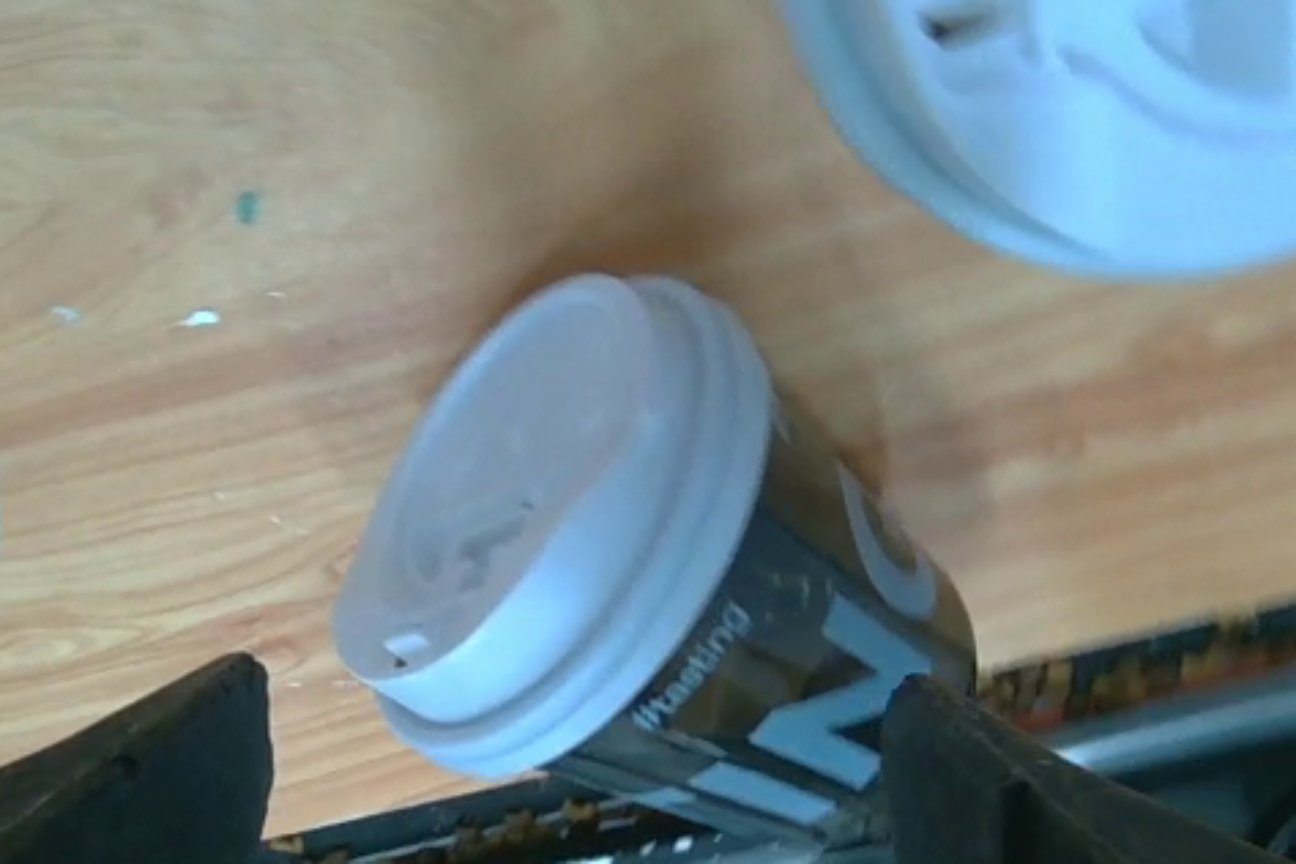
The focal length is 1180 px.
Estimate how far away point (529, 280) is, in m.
0.23
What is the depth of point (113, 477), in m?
0.25
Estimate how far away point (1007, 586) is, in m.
0.27
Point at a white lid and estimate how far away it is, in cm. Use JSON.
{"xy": [507, 479], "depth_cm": 19.6}
